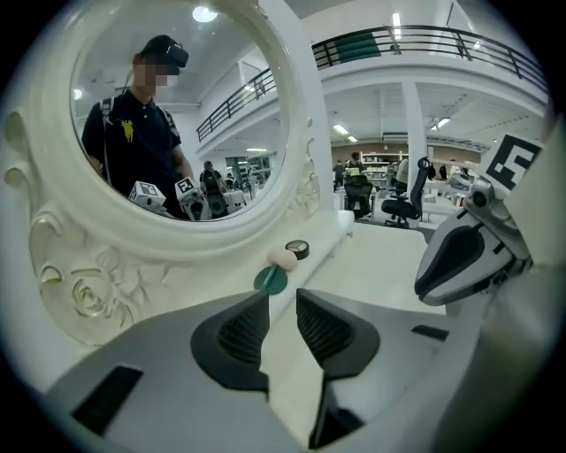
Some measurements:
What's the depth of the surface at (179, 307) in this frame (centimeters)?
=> It's 15.9 centimeters away.
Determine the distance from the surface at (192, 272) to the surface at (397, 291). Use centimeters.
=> They're about 40.6 centimeters apart.
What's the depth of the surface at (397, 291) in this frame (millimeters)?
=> Estimated at 225 millimeters.
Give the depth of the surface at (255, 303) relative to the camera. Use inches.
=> The camera is 3.4 inches from the surface at (255, 303).
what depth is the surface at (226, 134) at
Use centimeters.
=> That's 356.1 centimeters.
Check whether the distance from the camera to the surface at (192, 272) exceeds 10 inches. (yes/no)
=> no
